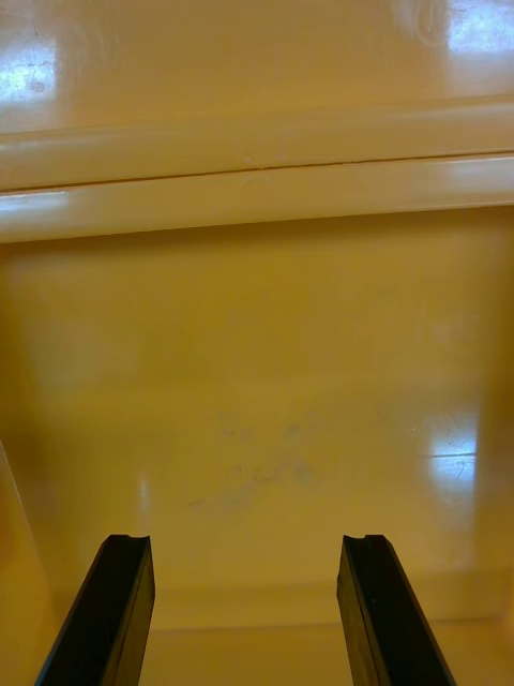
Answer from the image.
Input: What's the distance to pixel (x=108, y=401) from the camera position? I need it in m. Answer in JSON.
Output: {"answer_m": 0.225}
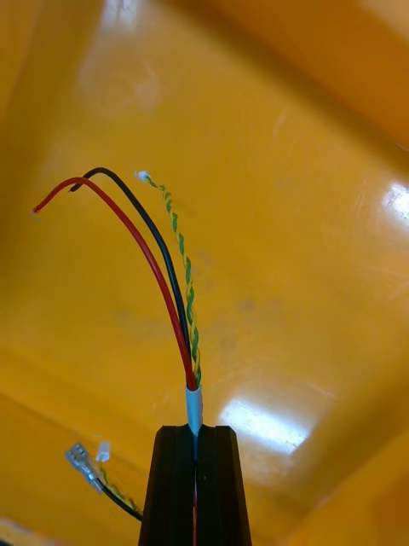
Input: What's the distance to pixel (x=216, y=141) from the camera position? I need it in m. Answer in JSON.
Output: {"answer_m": 0.166}
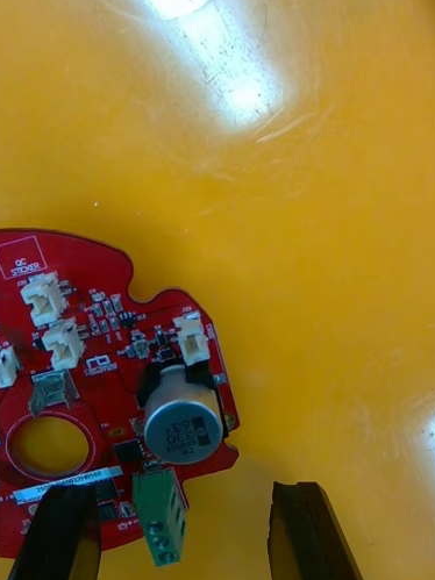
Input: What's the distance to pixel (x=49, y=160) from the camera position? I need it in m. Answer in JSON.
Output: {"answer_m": 0.102}
